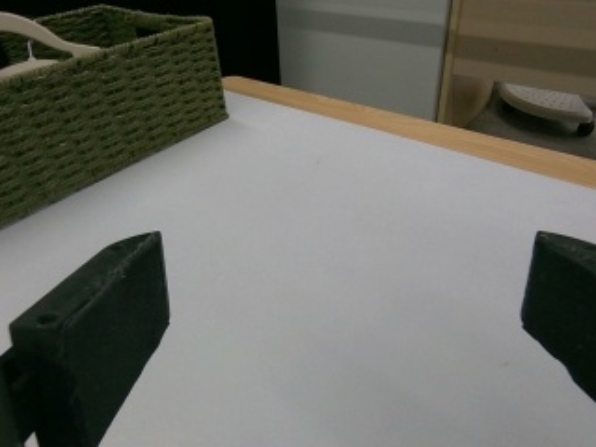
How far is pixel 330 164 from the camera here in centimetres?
41.9

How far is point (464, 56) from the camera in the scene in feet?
4.450

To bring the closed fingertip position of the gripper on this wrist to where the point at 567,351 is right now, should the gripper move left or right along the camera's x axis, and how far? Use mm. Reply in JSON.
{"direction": "right", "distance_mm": 43}

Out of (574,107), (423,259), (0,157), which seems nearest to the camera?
(423,259)

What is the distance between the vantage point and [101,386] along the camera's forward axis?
68 millimetres

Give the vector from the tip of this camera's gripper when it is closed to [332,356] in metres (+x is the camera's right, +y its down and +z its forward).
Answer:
(0.009, 0.072, 0.132)

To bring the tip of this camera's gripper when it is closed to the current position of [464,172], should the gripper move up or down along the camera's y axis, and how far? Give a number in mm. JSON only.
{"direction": "up", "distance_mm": 58}

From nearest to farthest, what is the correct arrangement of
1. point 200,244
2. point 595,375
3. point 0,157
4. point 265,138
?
point 595,375, point 200,244, point 0,157, point 265,138

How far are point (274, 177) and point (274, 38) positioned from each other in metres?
1.320

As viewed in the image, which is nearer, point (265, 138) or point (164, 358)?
point (164, 358)

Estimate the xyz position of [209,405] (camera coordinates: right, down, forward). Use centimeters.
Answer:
(-4.9, 10.2, 22.7)

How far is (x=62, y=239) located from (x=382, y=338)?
286mm

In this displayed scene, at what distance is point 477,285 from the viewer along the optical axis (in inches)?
10.91

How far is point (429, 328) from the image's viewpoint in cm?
25.4

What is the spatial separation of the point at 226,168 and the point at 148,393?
0.252m

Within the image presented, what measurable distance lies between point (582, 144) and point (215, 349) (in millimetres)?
1777

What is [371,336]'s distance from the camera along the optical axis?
25.3 cm

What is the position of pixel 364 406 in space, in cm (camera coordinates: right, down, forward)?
(3.6, 10.0, 21.8)

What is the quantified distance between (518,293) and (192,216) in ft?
0.883

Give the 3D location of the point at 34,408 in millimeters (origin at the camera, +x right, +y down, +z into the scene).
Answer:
(-40, 28, 61)

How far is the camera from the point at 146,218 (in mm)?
372

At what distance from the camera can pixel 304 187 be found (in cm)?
39.2

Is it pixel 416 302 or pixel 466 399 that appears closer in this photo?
pixel 466 399

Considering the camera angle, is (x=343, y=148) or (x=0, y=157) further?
(x=343, y=148)

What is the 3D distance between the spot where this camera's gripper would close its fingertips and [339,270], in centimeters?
19.1

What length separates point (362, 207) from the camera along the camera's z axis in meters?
0.358

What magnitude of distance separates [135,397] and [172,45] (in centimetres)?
36.1
